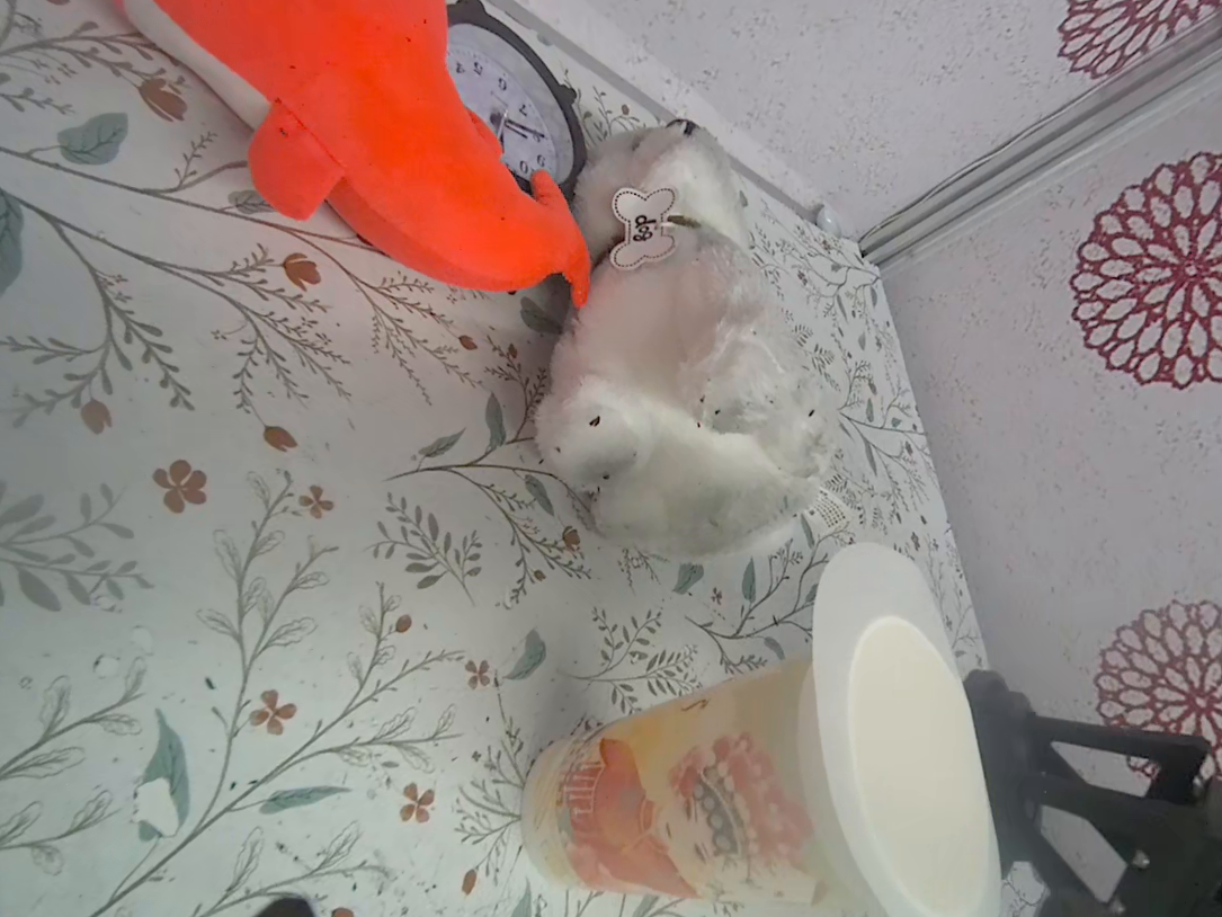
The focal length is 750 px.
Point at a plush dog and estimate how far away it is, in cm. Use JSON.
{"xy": [688, 397], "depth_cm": 32.5}
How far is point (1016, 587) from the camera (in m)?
0.812
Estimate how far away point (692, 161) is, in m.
0.386
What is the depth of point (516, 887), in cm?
30.5
